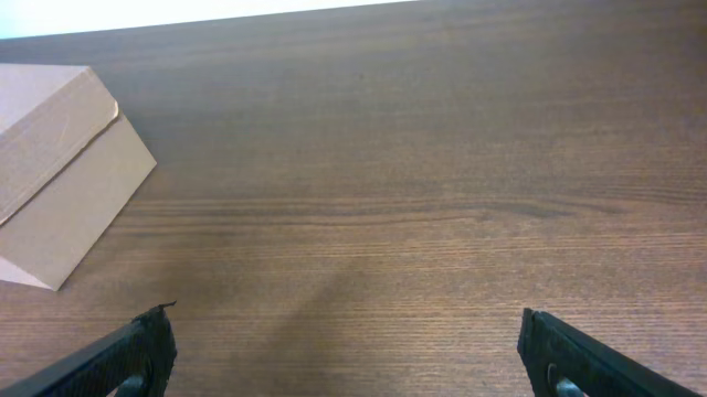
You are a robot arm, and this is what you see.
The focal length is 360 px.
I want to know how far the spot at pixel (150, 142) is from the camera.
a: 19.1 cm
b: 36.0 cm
b
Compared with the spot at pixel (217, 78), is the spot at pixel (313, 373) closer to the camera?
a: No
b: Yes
b
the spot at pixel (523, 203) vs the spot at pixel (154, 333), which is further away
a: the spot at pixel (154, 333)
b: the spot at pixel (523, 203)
b
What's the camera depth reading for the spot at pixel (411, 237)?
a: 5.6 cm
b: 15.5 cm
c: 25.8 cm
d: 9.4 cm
c
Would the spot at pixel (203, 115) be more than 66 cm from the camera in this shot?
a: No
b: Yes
a
